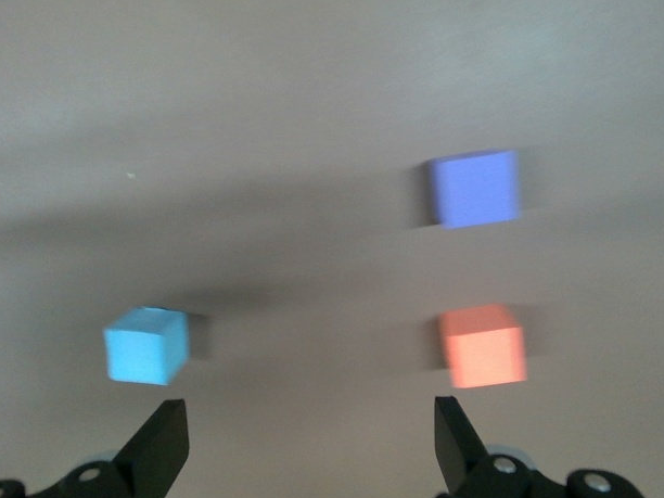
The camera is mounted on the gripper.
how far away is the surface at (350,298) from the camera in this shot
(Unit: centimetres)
46.7 centimetres
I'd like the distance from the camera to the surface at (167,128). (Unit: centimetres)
43.2 centimetres
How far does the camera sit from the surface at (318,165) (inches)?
16.9 inches
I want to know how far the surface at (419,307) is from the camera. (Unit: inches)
18.2 inches
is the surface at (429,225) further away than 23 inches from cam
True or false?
false
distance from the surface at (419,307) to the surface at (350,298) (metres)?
0.076 metres
